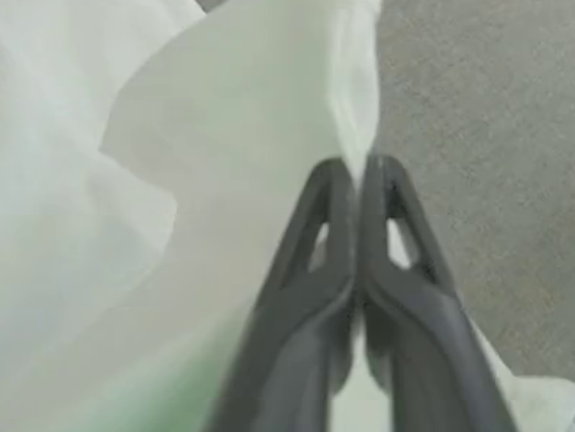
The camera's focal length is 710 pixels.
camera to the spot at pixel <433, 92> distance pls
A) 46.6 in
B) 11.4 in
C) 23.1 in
B
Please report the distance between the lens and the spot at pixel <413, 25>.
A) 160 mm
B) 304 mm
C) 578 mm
B
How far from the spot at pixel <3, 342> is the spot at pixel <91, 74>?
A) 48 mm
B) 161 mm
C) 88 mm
C
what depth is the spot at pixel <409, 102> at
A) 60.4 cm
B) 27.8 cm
B
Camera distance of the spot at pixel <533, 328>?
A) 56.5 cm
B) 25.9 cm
B
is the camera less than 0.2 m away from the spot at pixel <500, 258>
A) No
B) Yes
A
